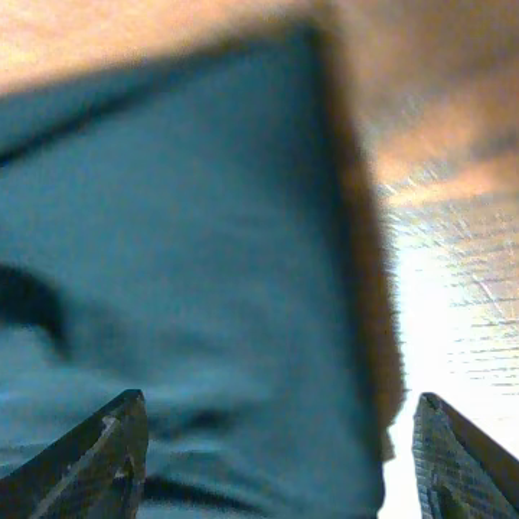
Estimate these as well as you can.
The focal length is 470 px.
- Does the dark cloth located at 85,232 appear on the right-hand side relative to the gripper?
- no
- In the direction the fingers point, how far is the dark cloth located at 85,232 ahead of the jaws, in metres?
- 0.117m
